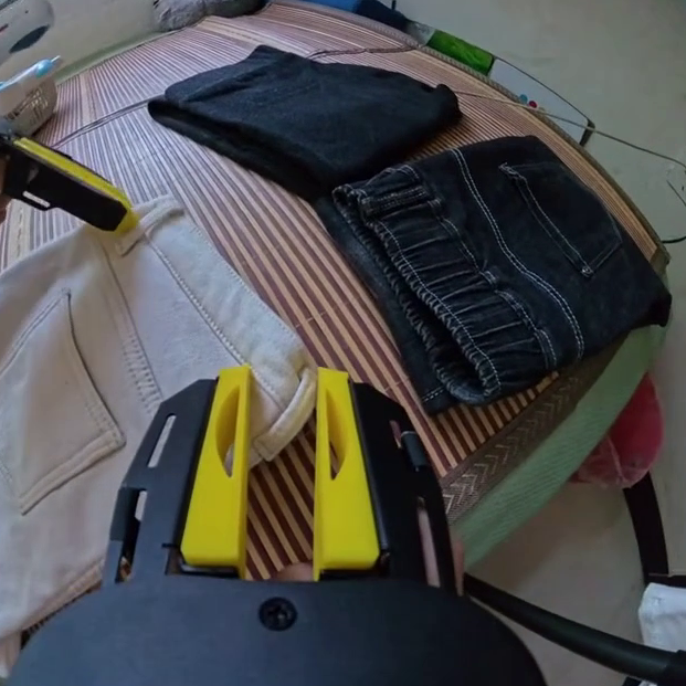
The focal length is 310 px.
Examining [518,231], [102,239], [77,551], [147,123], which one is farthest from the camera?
[147,123]

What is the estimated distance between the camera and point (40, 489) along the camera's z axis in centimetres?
17.0

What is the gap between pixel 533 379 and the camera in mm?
245

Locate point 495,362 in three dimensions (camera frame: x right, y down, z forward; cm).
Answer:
(12.0, 1.3, 23.1)

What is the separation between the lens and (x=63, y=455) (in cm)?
18.4

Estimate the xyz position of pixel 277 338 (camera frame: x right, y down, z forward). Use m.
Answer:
(-0.048, -0.004, 0.229)

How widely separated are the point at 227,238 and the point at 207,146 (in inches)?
8.15

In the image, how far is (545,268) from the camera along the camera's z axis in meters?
0.322

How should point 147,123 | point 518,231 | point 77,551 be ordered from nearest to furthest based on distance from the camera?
point 77,551 → point 518,231 → point 147,123

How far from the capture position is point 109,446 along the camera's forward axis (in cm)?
19.1

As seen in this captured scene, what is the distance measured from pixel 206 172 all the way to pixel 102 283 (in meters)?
0.228

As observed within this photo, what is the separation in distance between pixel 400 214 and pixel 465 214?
0.273 feet

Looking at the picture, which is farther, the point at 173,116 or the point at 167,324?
the point at 173,116

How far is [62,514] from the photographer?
167 mm

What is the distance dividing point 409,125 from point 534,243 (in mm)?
252

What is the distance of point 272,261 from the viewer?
0.322 m

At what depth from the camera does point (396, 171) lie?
12.66 inches

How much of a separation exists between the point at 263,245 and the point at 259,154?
0.480 ft

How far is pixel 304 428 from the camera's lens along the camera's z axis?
0.830ft

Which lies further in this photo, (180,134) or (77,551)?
(180,134)

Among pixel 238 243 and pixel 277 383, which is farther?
pixel 238 243

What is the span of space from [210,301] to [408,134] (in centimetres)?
38.5

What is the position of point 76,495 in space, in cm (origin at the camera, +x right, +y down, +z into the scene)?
(-22.1, 12.7, 17.6)
